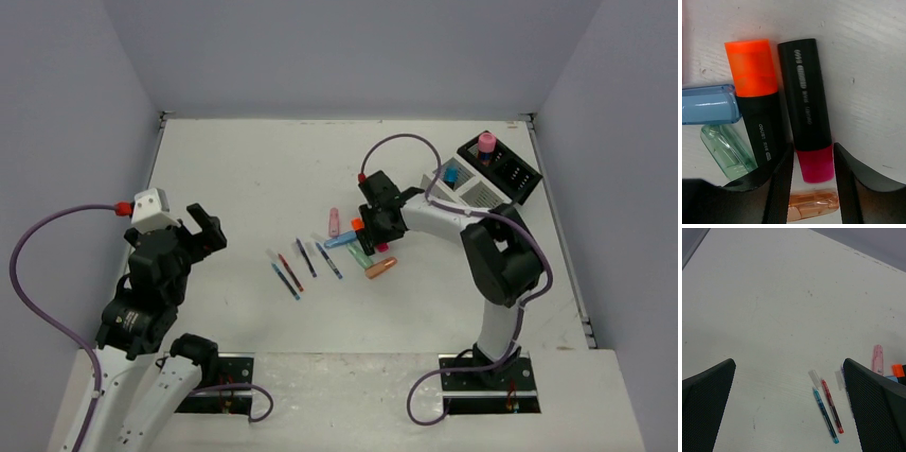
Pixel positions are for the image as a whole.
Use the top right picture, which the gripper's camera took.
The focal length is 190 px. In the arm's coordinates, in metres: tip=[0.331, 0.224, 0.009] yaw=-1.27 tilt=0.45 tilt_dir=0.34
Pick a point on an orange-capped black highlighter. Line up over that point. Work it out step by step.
Orange-capped black highlighter: pixel (756, 96)
Where the gripper would land: (813, 142)
Error right in the image ≈ -0.035 m
Error up in the image ≈ 0.041 m
Image right, in the arm's axes = (cos(yaw), sin(yaw)) = (cos(-1.27), sin(-1.27)) = (0.296, -0.955)
Image up, in the arm's axes = (-sin(yaw), cos(yaw)) = (0.955, 0.296)
Move = error right * image right + error up * image up = -0.035 * (0.296, -0.955) + 0.041 * (0.955, 0.296) = (0.029, 0.046) m
Goal = tip + move = (0.331, 0.224) + (0.029, 0.046) = (0.360, 0.270) m
Length of the move = sqrt(0.029^2 + 0.046^2) = 0.054 m
Lined up to begin with (within 0.02 m)? 0.054 >= 0.02, so no
